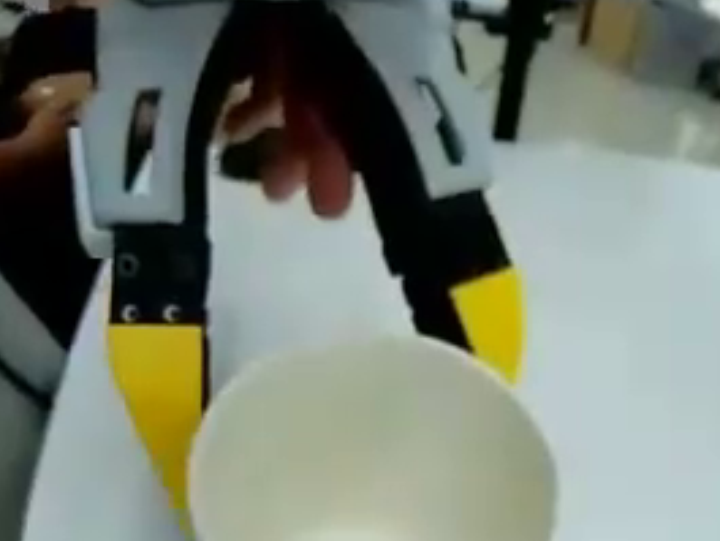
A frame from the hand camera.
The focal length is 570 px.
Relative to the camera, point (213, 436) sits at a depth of 10.5 centimetres.
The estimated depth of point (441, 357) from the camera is 12.7 centimetres.
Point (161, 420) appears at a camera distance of 11.4 centimetres.
